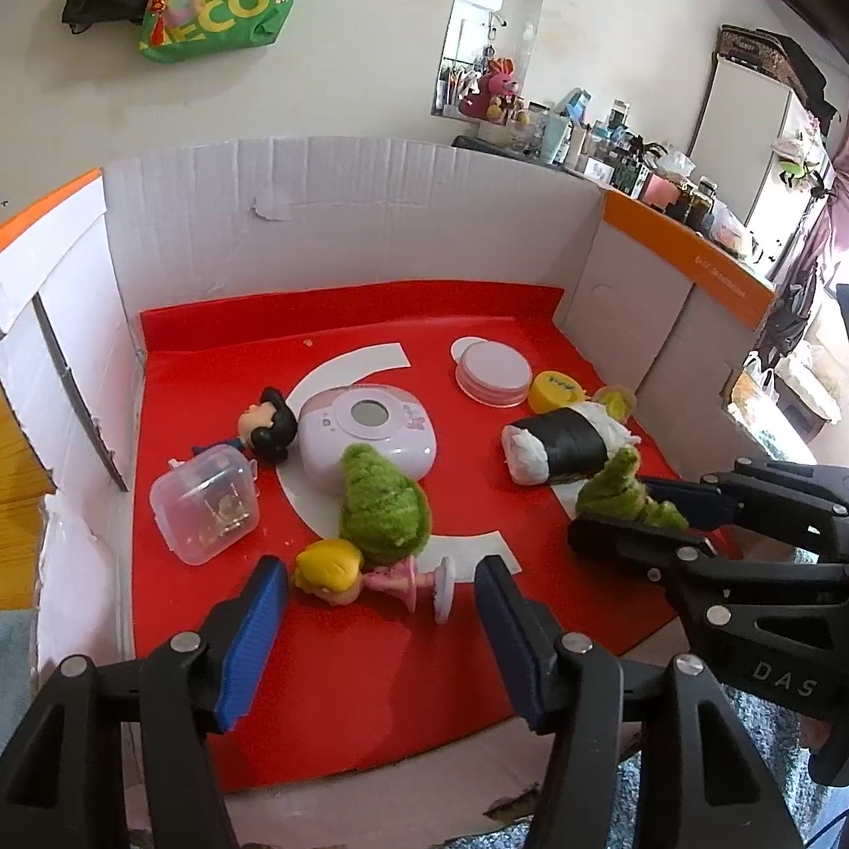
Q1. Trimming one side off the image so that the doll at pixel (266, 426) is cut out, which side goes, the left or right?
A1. Left

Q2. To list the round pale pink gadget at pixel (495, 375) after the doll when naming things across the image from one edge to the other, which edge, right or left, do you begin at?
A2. Left

